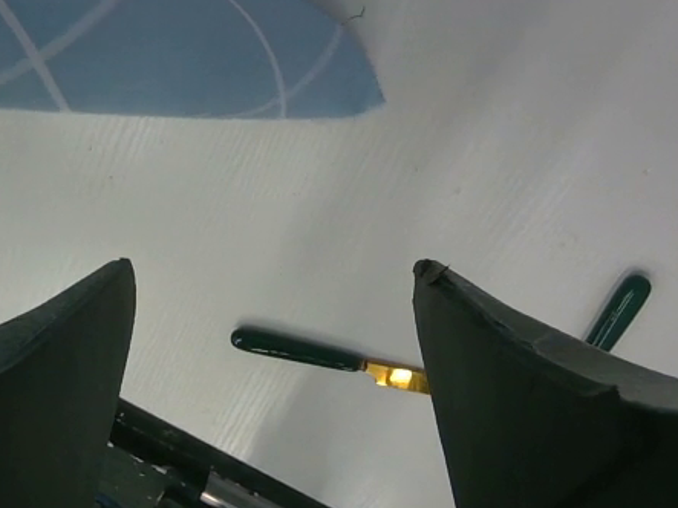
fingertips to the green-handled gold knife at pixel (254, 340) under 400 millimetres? Yes
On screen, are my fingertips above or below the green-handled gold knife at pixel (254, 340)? Above
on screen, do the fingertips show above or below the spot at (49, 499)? Above
